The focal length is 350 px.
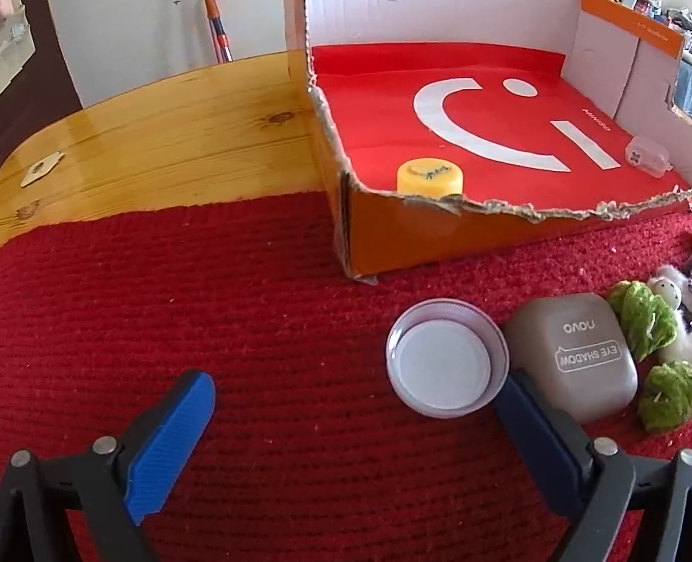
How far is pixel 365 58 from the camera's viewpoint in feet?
0.800

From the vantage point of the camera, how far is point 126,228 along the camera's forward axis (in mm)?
164

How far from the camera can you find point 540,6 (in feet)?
0.699

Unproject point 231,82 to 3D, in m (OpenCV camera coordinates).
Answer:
(-0.108, -0.185, 0.279)

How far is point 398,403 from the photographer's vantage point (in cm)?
11.2

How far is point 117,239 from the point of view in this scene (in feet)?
0.526

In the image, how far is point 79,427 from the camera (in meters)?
0.104

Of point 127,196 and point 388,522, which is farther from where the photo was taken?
point 127,196

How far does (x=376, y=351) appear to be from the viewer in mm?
124

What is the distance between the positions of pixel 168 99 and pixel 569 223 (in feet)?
1.106

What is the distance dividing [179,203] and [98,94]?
1.450m

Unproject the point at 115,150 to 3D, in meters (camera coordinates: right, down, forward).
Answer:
(-0.189, -0.105, 0.228)

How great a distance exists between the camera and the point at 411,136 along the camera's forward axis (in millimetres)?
197

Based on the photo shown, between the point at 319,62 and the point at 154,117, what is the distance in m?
0.153

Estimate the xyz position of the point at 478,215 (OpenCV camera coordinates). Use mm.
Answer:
(41, -21, 103)

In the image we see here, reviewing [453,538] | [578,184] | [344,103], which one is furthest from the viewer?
[344,103]

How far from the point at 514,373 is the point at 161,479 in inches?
4.18

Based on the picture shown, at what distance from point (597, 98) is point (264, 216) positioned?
1.059 ft

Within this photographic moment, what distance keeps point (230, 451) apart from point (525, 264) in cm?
14.1

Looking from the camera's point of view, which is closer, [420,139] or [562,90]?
[420,139]

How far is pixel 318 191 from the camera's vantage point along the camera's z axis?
177 millimetres

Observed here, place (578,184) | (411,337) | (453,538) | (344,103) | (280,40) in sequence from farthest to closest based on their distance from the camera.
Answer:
(280,40) > (344,103) > (578,184) > (411,337) > (453,538)

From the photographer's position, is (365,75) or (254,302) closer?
(254,302)
